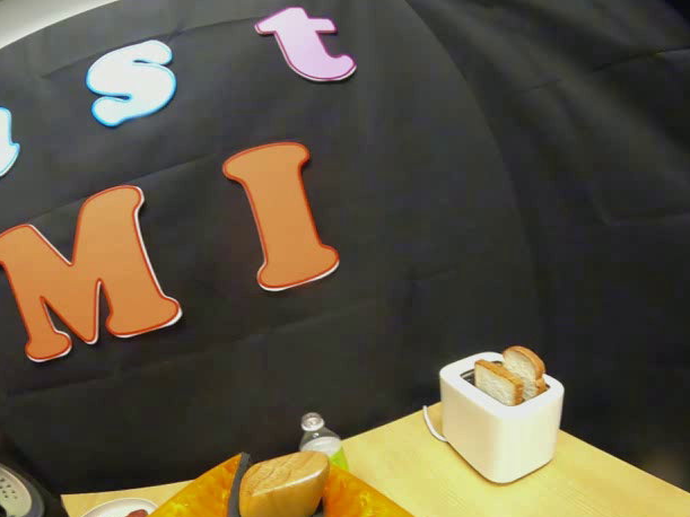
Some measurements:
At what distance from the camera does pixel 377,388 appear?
74.2cm.
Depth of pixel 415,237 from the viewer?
76.2cm.
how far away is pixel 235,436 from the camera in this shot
64.6cm.
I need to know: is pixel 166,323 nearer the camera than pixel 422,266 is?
Yes.
